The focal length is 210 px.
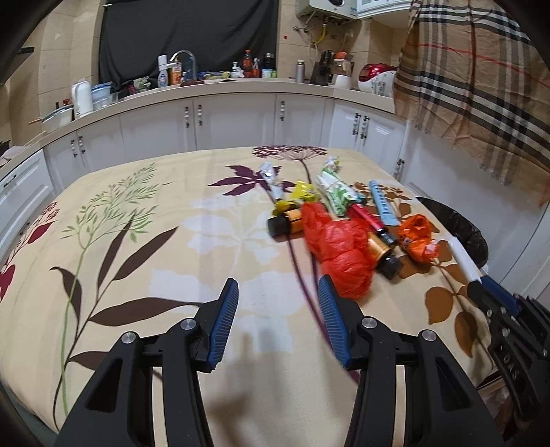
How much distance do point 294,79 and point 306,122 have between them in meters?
0.591

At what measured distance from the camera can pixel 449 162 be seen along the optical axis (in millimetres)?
473

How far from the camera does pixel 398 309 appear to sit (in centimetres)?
15.4

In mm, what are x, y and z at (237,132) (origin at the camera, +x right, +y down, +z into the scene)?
(-226, -537, 1054)

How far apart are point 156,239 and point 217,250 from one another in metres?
0.076

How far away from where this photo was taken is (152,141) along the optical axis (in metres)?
0.932

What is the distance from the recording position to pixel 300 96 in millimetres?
992

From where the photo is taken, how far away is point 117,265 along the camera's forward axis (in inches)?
6.67

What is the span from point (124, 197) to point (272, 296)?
292 mm

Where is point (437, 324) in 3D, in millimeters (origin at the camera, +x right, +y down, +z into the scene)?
(144, 85, 136)

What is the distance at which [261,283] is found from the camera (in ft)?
0.573

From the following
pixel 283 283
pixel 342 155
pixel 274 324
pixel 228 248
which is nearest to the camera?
pixel 274 324

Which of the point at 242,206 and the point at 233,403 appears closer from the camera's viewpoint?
the point at 233,403

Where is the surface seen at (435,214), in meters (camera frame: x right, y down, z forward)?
(0.455, -0.047, 0.484)

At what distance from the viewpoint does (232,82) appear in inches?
33.34

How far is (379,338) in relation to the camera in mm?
66

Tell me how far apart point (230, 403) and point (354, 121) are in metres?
1.131

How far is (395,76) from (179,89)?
955 millimetres

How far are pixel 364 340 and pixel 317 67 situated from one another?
1.690 m

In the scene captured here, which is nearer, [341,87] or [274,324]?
[274,324]

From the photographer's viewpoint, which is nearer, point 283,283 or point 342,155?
point 283,283

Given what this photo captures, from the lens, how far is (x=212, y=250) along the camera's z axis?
200 mm

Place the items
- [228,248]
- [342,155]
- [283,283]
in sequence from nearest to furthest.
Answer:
[283,283]
[228,248]
[342,155]
